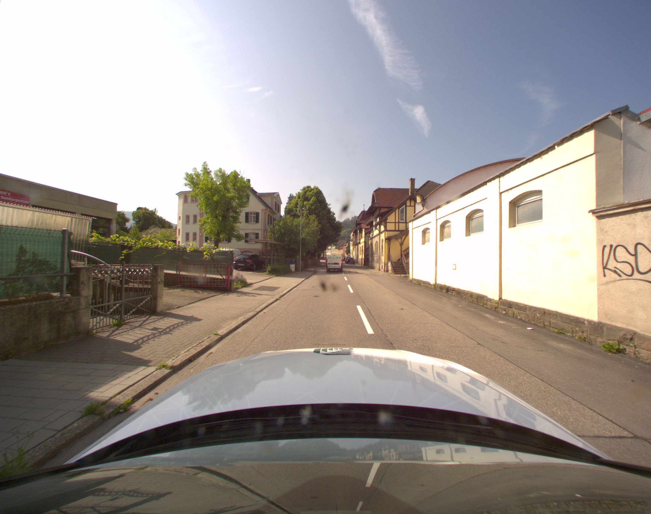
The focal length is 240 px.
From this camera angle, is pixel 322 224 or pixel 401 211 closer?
pixel 401 211

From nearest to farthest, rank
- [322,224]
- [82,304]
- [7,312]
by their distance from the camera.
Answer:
[7,312]
[82,304]
[322,224]

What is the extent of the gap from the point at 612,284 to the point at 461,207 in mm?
5710

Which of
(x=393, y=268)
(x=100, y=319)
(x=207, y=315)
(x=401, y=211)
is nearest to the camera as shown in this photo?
(x=100, y=319)

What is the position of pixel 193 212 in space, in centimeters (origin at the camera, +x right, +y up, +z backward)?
(-2216, 688, -3941)

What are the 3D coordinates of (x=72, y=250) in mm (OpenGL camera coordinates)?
(-4451, 94, -4214)

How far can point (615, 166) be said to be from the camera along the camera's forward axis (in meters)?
4.40

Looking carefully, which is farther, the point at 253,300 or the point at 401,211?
the point at 401,211

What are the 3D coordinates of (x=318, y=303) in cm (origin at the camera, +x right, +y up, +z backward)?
(-40, -159, -820)

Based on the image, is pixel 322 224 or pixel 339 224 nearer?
pixel 322 224

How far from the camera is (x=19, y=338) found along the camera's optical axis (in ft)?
11.2

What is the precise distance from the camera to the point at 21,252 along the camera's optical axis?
3.59 meters

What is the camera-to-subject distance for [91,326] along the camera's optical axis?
441 cm

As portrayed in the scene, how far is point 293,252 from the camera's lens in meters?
26.1

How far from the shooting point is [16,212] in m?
8.32

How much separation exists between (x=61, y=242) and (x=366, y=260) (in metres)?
45.0

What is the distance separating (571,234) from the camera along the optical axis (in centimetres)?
496

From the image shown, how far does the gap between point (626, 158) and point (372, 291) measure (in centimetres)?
836

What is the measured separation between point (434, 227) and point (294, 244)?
15.2 m

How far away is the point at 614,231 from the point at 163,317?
909cm

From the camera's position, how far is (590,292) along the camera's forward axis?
15.0ft

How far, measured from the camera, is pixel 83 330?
4.29m

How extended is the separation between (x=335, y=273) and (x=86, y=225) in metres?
17.6
